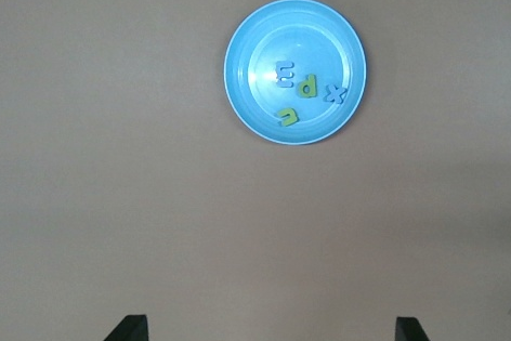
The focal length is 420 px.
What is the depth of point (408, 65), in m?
0.595
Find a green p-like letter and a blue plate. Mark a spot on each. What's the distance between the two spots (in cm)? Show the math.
Green p-like letter: pixel (308, 88), depth ≈ 60.3 cm
Blue plate: pixel (296, 64), depth ≈ 59.9 cm
Difference in the image plane ≈ 3.7 cm
Depth difference = 60.3 - 59.9 = 0.4 cm
Total distance = sqrt(difference in the image plane^2 + depth difference^2) = sqrt(3.7^2 + 0.4^2) = 3.7 cm
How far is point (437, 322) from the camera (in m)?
0.658
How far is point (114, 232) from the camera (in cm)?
66.8
